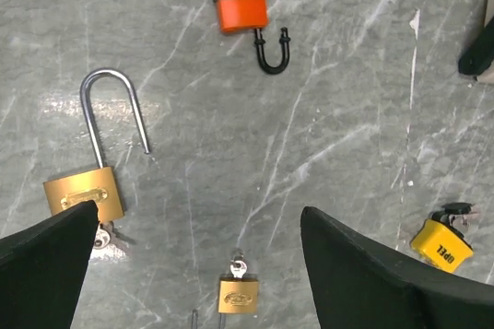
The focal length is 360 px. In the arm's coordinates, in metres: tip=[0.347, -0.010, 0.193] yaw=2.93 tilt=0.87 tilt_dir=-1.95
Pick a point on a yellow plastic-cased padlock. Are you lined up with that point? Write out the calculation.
Yellow plastic-cased padlock: pixel (436, 242)
Spot straight below the gripper: (168, 182)
Offset right in the picture: about 0.261 m
Offset up in the picture: about -0.059 m
Picture right, in the arm's axes = (cos(yaw), sin(yaw)) = (cos(2.93), sin(2.93)) = (-0.978, 0.210)
Picture up, in the arm's axes = (-sin(yaw), cos(yaw)) = (-0.210, -0.978)
Move = offset right * picture right + offset up * picture up = 0.261 * (-0.978, 0.210) + (-0.059) * (-0.210, -0.978) = (-0.243, 0.113) m
New position = tip + move = (0.347, -0.010) + (-0.243, 0.113) = (0.104, 0.103) m
Length of the move = sqrt((-0.243)^2 + 0.113^2) = 0.268 m
Lined up (within 0.02 m)? 0.268 >= 0.02, so no
